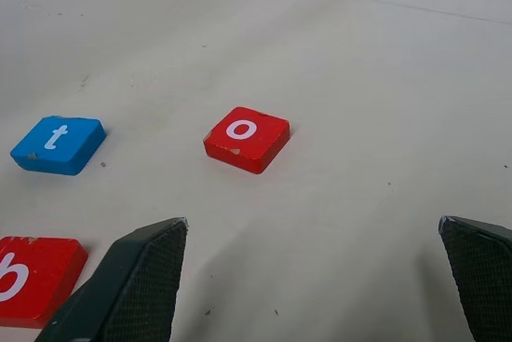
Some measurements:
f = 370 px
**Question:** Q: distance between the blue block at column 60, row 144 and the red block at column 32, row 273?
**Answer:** 6.9 centimetres

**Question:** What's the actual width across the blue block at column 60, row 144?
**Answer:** 3.4 centimetres

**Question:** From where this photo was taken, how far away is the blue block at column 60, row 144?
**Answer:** 16.4 centimetres

